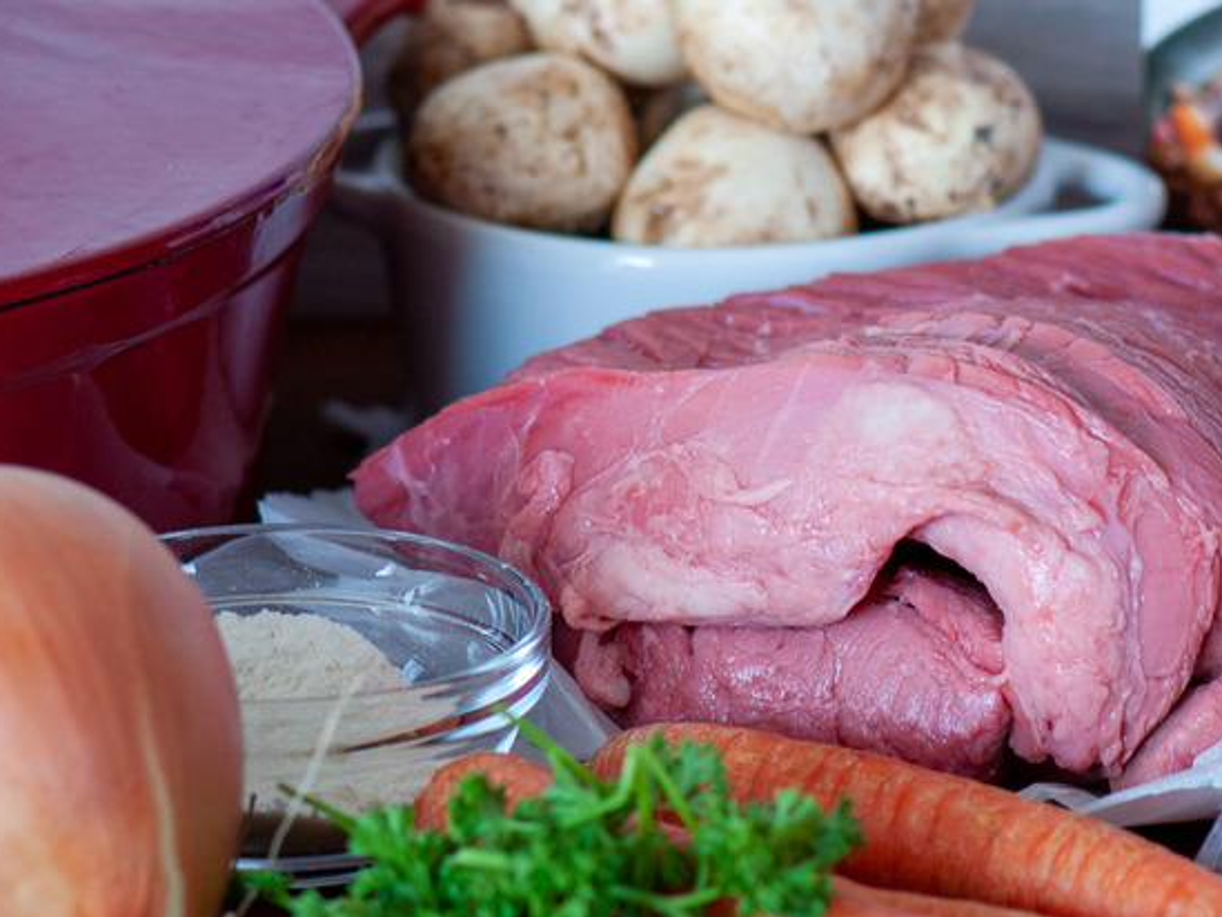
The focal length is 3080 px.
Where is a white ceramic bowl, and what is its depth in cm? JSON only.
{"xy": [606, 283], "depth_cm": 80.3}
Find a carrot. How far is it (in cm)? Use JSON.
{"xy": [1071, 871], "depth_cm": 58.6}
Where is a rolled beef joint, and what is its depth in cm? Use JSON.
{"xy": [924, 501], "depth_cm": 62.7}
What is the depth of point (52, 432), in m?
0.63
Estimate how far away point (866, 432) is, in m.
0.63
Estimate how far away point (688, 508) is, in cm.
65.2
